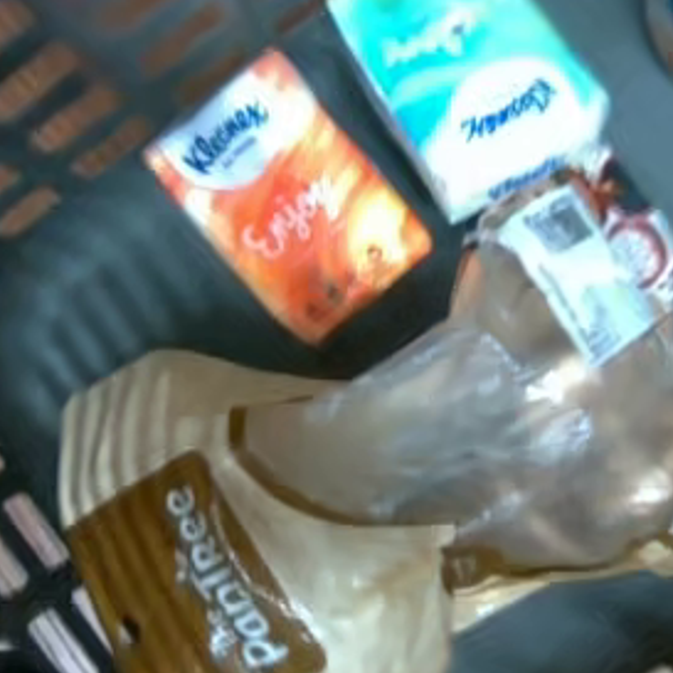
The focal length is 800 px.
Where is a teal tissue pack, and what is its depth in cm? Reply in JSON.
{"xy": [469, 85], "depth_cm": 23.1}
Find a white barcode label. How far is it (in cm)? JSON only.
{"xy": [580, 252], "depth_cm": 23.0}
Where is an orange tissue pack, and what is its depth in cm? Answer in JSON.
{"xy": [289, 193], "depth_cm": 23.9}
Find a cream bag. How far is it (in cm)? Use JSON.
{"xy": [287, 627], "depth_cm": 21.2}
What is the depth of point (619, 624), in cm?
27.7
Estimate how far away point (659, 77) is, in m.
0.260
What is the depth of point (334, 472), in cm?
21.4
